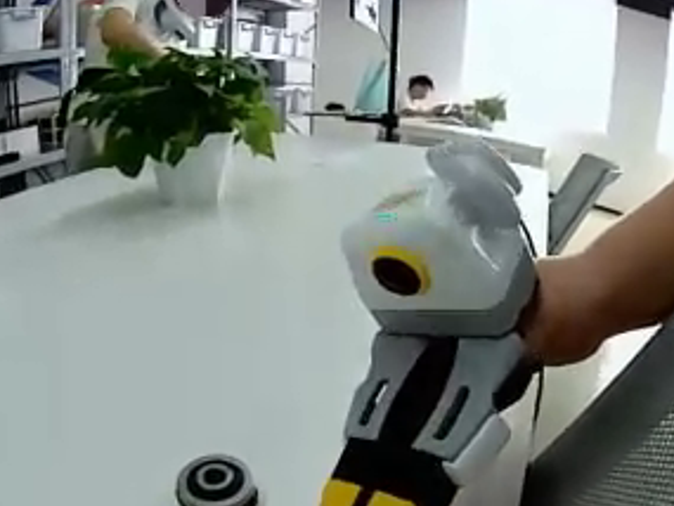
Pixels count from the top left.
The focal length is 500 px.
Which one is more in the foreground, pixel column 549, row 95 or pixel column 507, row 306?
Pixel column 507, row 306.
Who is nearer to the camera, pixel column 180, row 294 or pixel column 597, row 313?
Pixel column 597, row 313.
depth of pixel column 43, row 3
220.1 cm.
